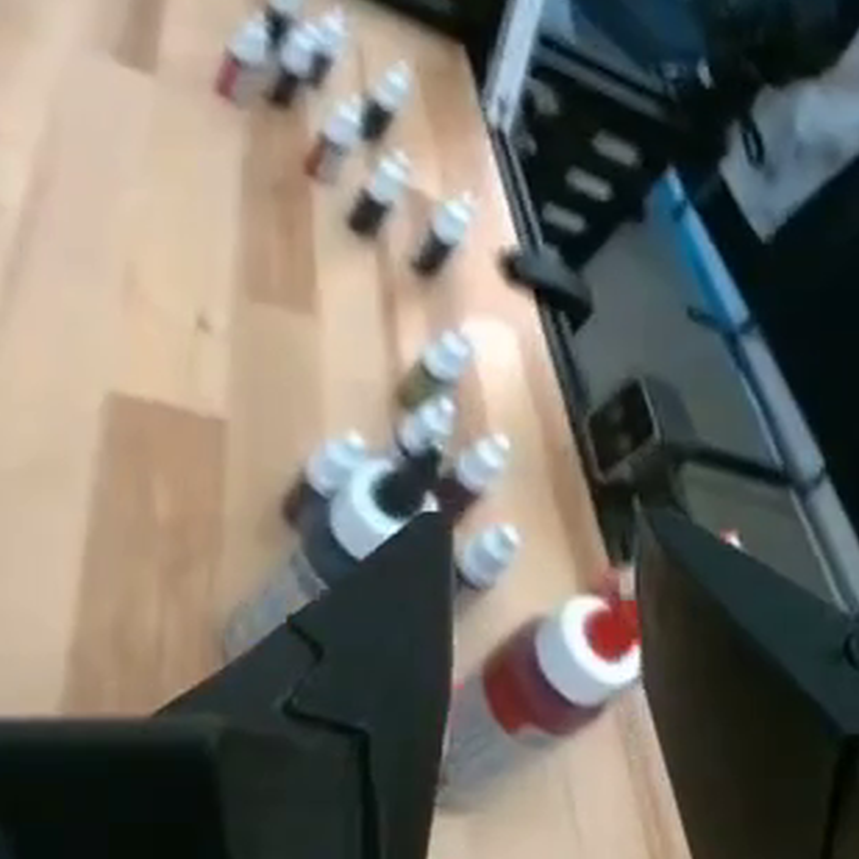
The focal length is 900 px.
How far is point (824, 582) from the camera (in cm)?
211.5
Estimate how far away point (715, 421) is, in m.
2.31
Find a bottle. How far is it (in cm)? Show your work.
Location: (540, 690)
Edge pixels: (498, 648), (562, 739)
Size in the image = sqrt((562 - 498)**2 + (739 - 648)**2) = 111 px
True size ~ 3.2 cm
Distance from the camera = focal length * true size / size in the image = 900 * 3.2 / 111 = 25.9 cm
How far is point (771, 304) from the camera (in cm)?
259.9
